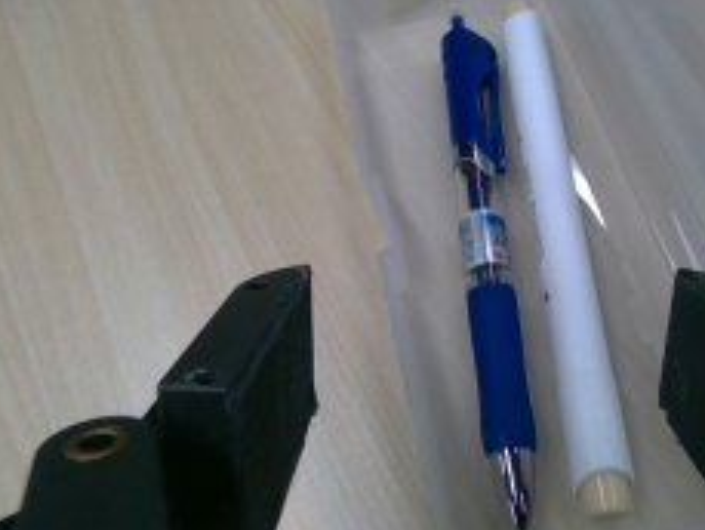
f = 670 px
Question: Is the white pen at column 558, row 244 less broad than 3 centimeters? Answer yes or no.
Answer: yes

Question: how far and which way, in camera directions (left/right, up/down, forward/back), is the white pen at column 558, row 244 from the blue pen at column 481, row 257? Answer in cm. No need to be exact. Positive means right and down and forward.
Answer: (2, 0, 0)

